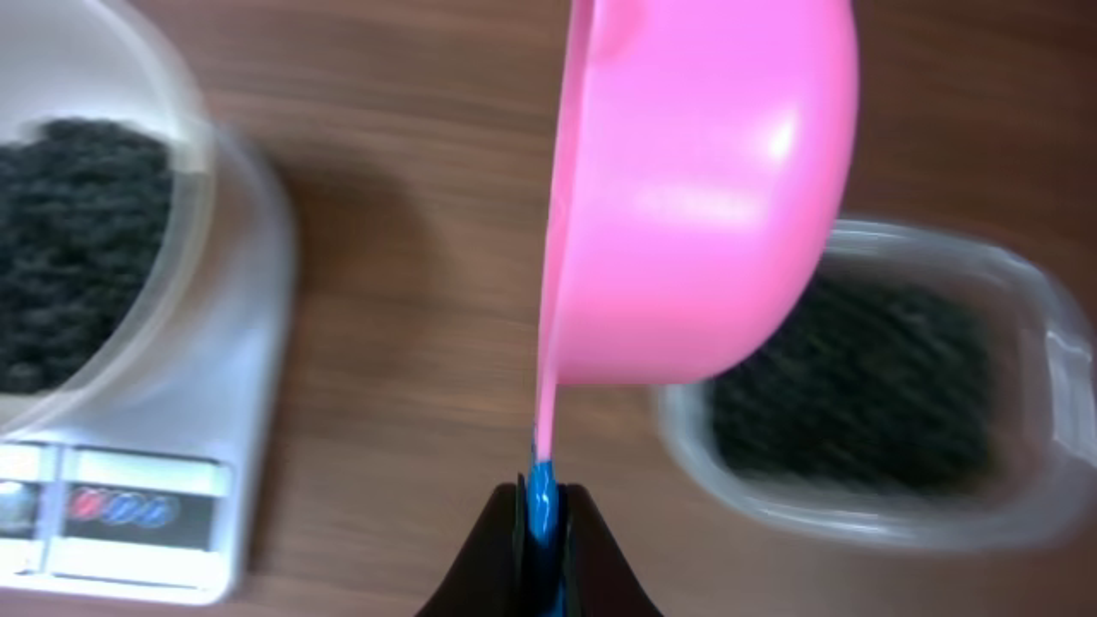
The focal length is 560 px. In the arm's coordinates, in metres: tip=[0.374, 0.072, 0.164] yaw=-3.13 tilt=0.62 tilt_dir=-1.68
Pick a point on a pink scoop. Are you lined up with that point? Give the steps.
Pink scoop: pixel (710, 101)
Spot straight below the gripper: (512, 448)
Error right in the image ≈ 0.019 m
Error up in the image ≈ 0.057 m
Image right, in the arm's axes = (cos(yaw), sin(yaw)) = (cos(-3.13), sin(-3.13)) = (-1.000, -0.012)
Image up, in the arm's axes = (-sin(yaw), cos(yaw)) = (0.012, -1.000)
Move = error right * image right + error up * image up = 0.019 * (-1.000, -0.012) + 0.057 * (0.012, -1.000) = (-0.018, -0.057) m
Target = tip + move = (0.374, 0.072) + (-0.018, -0.057) = (0.356, 0.015) m
Distance to move = sqrt((-0.018)^2 + (-0.057)^2) = 0.060 m
Lined up (within 0.02 m)? 0.060 >= 0.02, so no
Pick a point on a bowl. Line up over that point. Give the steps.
Bowl: pixel (1025, 504)
Spot straight below the gripper: (512, 448)
Error right in the image ≈ 0.192 m
Error up in the image ≈ -0.017 m
Image right, in the arm's axes = (cos(yaw), sin(yaw)) = (cos(-3.13), sin(-3.13)) = (-1.000, -0.012)
Image up, in the arm's axes = (-sin(yaw), cos(yaw)) = (0.012, -1.000)
Move = error right * image right + error up * image up = 0.192 * (-1.000, -0.012) + (-0.017) * (0.012, -1.000) = (-0.192, 0.015) m
Target = tip + move = (0.374, 0.072) + (-0.192, 0.015) = (0.182, 0.087) m
Distance to move = sqrt((-0.192)^2 + 0.015^2) = 0.193 m
Lined up to begin with (within 0.02 m)? 0.193 >= 0.02, so no
